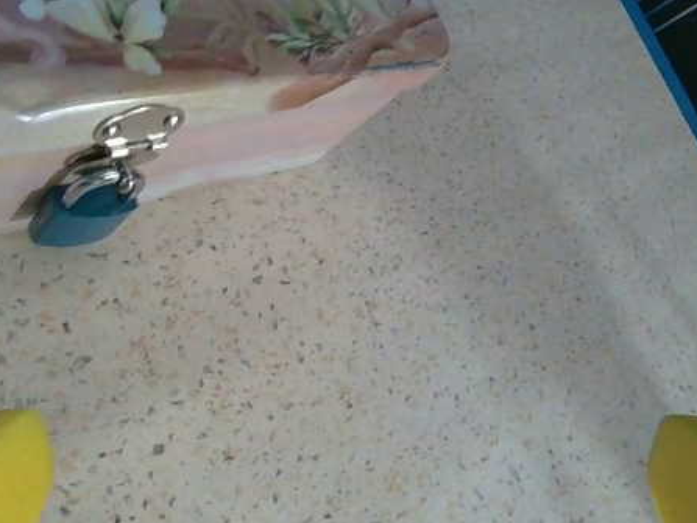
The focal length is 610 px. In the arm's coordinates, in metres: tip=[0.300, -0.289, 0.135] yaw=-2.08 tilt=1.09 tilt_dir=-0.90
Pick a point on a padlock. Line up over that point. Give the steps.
Padlock: at (81, 211)
Spot straight below the gripper: (114, 490)
Gap right in the image ≈ -0.032 m
Gap up in the image ≈ 0.068 m
Image right, in the arm's axes = (cos(yaw), sin(yaw)) = (cos(-2.08), sin(-2.08)) = (-0.487, -0.873)
Image up, in the arm's axes = (-sin(yaw), cos(yaw)) = (0.873, -0.487)
Move = gap right × image right + gap up × image up = -0.032 × (-0.487, -0.873) + 0.068 × (0.873, -0.487) = (0.075, -0.005) m
Target = tip + move = (0.300, -0.289) + (0.075, -0.005) = (0.375, -0.294) m
Length of the move = √(0.075² + (-0.005)²) = 0.075 m
Lined up already (within 0.02 m)? 0.075 ≥ 0.02, so no
